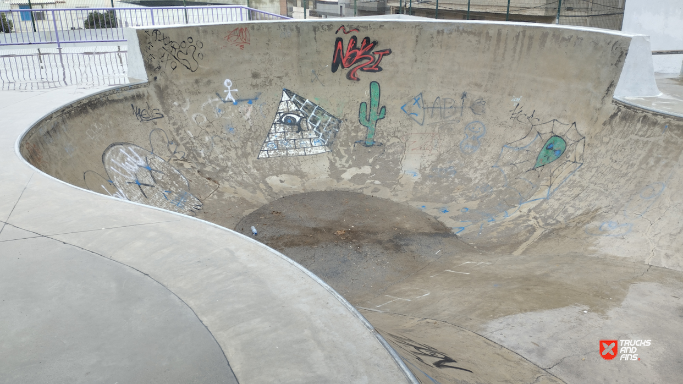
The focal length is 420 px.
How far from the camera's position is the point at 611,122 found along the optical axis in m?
7.37

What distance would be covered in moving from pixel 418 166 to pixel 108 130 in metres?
6.62

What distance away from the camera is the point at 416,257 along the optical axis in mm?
7323

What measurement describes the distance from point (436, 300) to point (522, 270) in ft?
4.52

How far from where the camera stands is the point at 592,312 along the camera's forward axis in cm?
470

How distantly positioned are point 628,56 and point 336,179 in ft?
20.1

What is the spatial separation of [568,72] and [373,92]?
431 centimetres

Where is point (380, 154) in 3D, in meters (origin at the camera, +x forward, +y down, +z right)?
(10.14, -0.90, 0.94)

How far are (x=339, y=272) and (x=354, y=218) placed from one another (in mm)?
1812

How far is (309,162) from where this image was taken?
10092 mm

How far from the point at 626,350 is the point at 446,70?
294 inches

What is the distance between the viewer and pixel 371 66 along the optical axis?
10.4 m

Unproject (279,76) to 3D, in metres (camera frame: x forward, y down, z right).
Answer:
(10.47, -2.88, -1.56)

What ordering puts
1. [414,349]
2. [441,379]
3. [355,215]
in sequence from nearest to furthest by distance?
[441,379]
[414,349]
[355,215]

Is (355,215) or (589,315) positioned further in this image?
(355,215)

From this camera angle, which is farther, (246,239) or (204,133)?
(204,133)

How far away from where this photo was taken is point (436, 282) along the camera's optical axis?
6292 mm

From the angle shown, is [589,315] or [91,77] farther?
[91,77]

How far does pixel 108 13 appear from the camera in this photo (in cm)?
1641

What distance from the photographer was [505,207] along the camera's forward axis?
811cm

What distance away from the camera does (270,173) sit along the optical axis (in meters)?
9.74

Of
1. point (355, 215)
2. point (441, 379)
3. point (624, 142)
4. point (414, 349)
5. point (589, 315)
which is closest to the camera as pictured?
point (441, 379)

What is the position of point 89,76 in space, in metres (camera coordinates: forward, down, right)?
(10.47, -2.88, -6.29)
